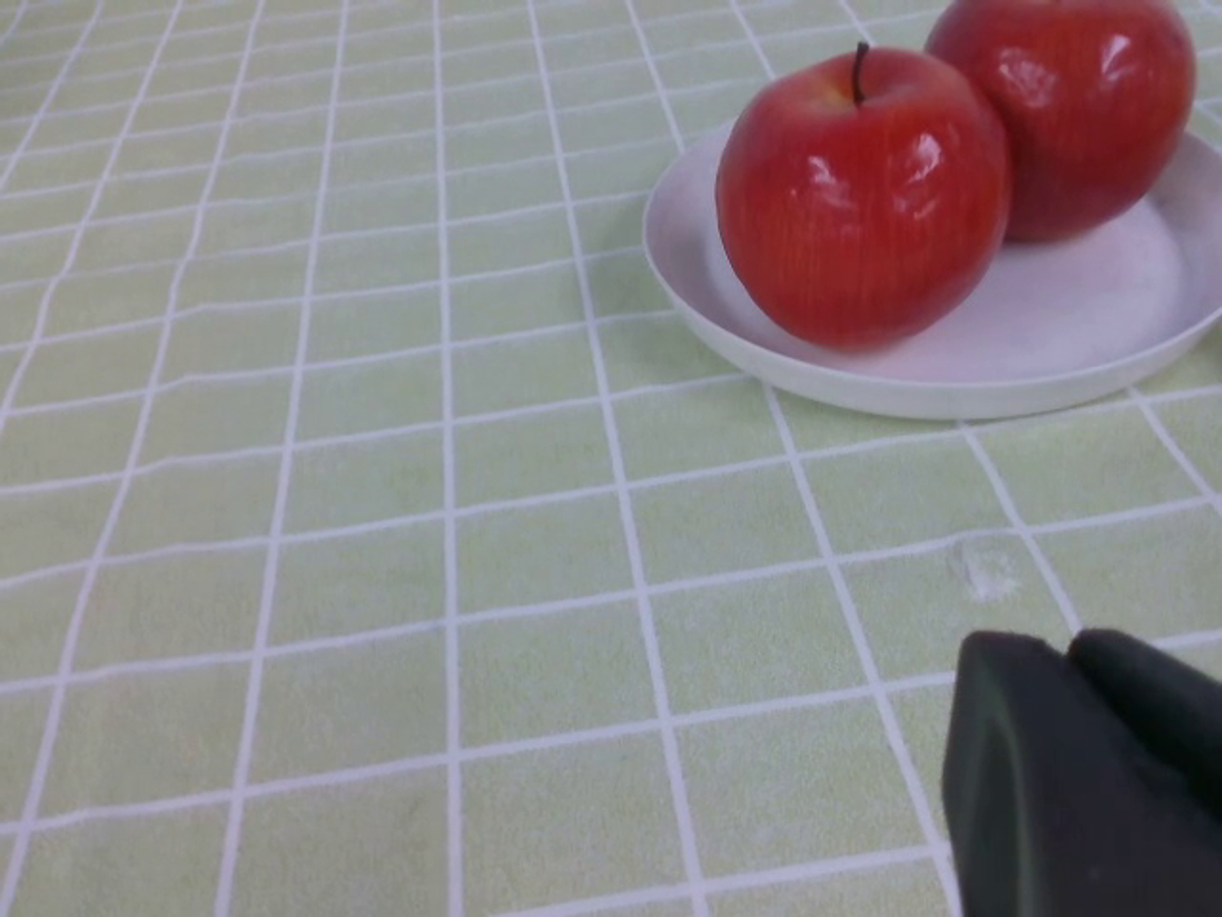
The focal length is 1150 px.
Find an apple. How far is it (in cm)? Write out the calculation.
Position in the image: (863, 170)
Opposite edges: (728, 256), (1006, 138)
Apparent span = sqrt((1006 - 728)**2 + (256 - 138)**2) = 302 px
Real span ~ 8.0 cm
Depth = focal length * real span / apparent span = 1150 * 8.0 / 302 = 30.5 cm
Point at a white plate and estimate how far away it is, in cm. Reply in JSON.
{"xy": [1066, 323], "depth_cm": 35.1}
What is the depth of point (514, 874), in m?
0.24
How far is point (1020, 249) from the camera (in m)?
0.38
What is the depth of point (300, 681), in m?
0.28
